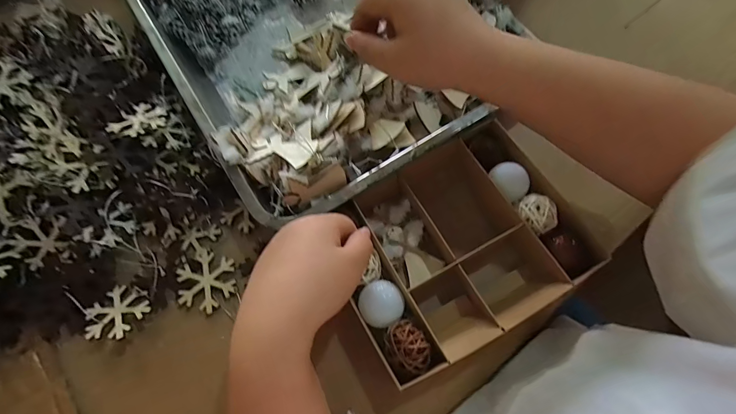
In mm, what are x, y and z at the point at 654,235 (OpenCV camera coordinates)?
(206, 20, 265)

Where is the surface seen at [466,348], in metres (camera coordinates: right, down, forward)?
(0.078, 0.112, 0.292)

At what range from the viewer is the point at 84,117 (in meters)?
0.36

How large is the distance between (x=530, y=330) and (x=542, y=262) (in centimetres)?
7.0

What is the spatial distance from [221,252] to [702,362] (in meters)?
0.36

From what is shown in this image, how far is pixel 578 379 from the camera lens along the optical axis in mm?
250

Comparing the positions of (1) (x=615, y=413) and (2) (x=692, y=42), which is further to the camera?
(2) (x=692, y=42)

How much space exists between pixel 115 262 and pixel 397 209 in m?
0.28

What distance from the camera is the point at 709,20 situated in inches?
19.87

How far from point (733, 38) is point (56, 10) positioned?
90.2 centimetres

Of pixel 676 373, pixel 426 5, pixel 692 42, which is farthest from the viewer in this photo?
pixel 692 42

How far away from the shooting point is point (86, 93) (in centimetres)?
37.0

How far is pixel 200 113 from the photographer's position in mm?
368

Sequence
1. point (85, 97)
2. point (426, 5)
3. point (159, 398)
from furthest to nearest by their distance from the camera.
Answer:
point (85, 97) > point (159, 398) > point (426, 5)

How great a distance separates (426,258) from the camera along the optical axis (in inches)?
13.63

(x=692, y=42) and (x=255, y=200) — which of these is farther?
(x=692, y=42)

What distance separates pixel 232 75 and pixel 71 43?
168 millimetres

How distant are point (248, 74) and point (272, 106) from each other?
4.70 inches

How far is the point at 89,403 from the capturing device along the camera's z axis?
31.3cm

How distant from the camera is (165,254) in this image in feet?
1.17

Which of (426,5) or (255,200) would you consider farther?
(255,200)

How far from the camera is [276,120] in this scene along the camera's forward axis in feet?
1.16

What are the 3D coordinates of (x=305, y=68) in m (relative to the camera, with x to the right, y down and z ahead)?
(-0.074, -0.166, 0.442)
